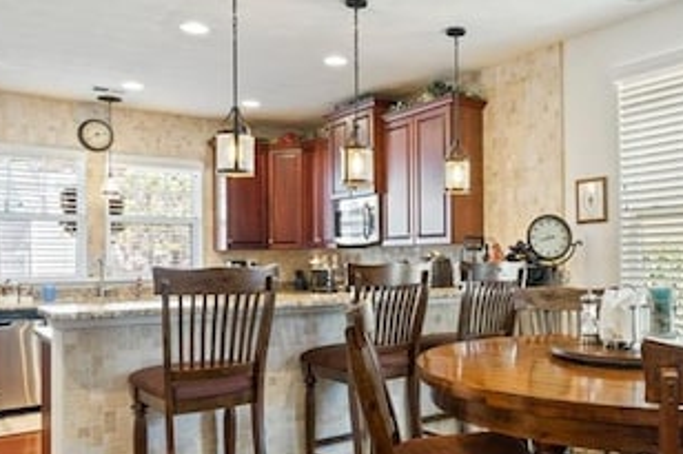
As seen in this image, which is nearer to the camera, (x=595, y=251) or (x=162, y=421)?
(x=162, y=421)

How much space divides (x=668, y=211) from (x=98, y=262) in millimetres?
5045

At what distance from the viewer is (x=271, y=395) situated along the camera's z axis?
3325 millimetres

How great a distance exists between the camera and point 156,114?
672 cm

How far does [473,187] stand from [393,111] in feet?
3.21

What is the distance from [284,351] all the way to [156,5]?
2.13 meters

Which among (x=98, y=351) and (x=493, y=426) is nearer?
(x=493, y=426)

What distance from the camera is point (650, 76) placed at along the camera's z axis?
12.3 feet

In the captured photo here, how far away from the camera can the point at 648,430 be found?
4.41 feet

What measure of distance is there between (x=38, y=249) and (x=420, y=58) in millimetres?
3842

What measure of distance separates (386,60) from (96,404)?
3.14 m

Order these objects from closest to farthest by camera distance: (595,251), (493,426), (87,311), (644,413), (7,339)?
(644,413) → (493,426) → (87,311) → (595,251) → (7,339)

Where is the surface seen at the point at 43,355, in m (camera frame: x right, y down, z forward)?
(-1.38, 0.61, 3.23)

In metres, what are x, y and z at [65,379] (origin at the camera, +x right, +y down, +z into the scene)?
(-1.14, 0.65, 2.87)

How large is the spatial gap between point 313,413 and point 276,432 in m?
0.24

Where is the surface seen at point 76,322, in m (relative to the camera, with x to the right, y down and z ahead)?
(-1.08, 0.40, 2.84)

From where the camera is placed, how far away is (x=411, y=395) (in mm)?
2960

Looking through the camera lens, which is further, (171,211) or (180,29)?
(171,211)

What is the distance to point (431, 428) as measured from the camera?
3.94 meters

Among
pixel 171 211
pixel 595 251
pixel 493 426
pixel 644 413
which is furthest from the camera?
pixel 171 211

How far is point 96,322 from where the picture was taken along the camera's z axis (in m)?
2.88

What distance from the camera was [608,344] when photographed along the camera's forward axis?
2058 mm

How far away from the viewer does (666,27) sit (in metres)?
3.65
